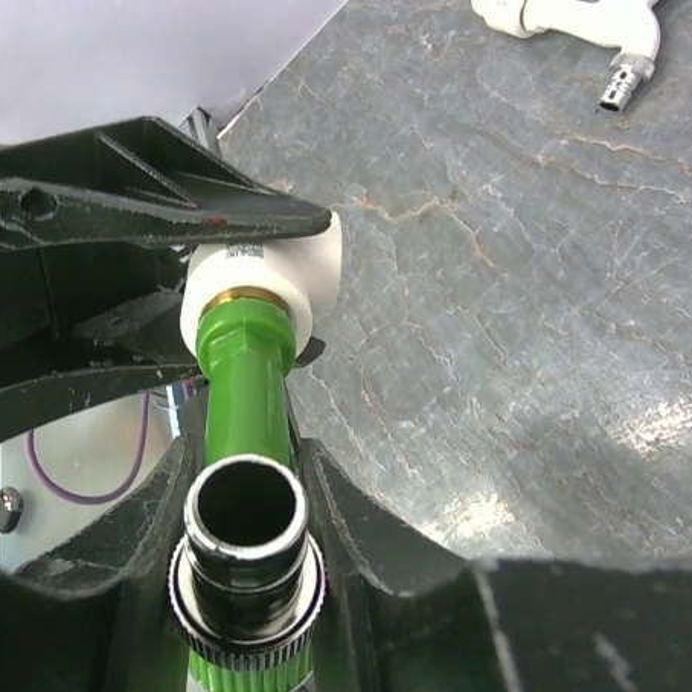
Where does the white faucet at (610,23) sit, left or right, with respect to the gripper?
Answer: Right!
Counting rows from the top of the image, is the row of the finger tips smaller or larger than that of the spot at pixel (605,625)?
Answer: The row number is smaller for the finger tips.
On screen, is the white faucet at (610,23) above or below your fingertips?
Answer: The white faucet at (610,23) appears above the fingertips in the photo.
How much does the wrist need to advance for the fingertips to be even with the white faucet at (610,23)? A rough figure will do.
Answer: Around 31 centimetres forward.
